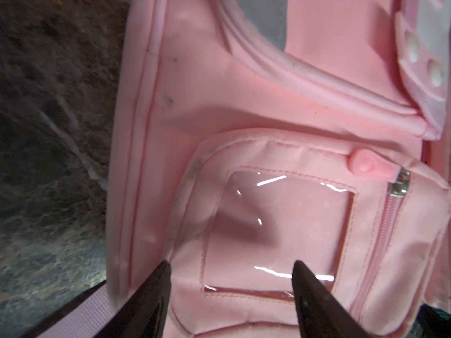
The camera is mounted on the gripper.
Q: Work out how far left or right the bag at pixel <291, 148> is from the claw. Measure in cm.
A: right by 3.0
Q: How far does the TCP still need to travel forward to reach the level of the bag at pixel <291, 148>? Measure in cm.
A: 2.0
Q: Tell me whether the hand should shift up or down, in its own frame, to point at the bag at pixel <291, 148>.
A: up
